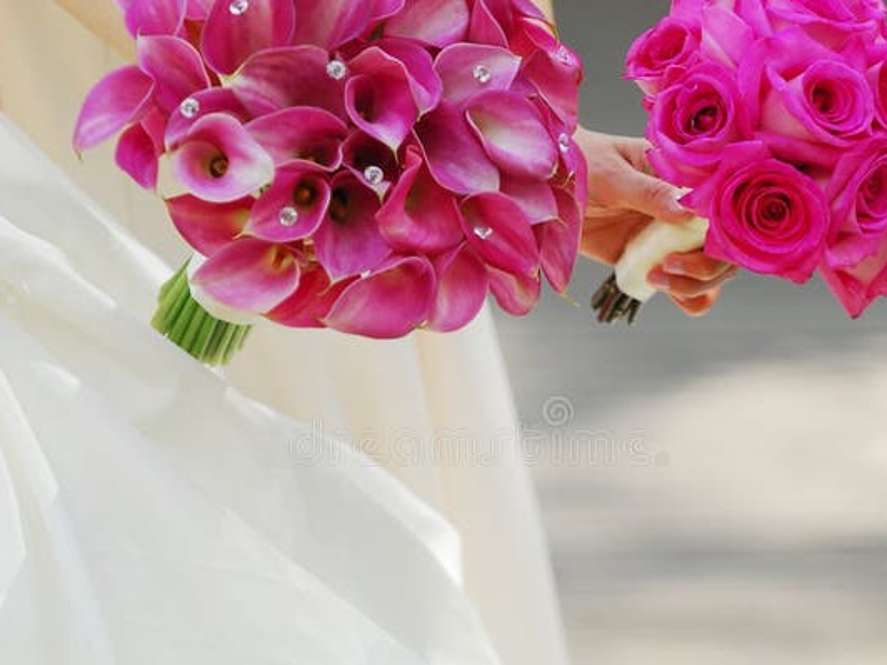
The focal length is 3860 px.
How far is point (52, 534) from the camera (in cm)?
176.7
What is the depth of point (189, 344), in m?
1.84
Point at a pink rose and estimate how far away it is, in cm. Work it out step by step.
Position in the image: (762, 214)
Endpoints: (714, 172), (819, 260)
Apparent size = sqrt((819 - 714)^2 + (260 - 172)^2) = 137 px
Real size ≈ 6.5 cm
Depth = focal length * real size / apparent size = 3860 * 6.5 / 137 = 183.1 cm
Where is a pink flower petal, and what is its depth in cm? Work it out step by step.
Position in the image: (385, 300)
Endpoints: (330, 325), (434, 279)
Apparent size = sqrt((434 - 330)^2 + (325 - 279)^2) = 114 px
Real size ≈ 5.0 cm
Depth = focal length * real size / apparent size = 3860 * 5.0 / 114 = 169.3 cm
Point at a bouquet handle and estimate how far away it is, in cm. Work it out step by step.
Position in the image: (642, 262)
Endpoints: (597, 319), (692, 217)
Apparent size = sqrt((692 - 597)^2 + (319 - 217)^2) = 139 px
Real size ≈ 7.1 cm
Depth = focal length * real size / apparent size = 3860 * 7.1 / 139 = 197.2 cm
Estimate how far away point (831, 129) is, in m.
1.80
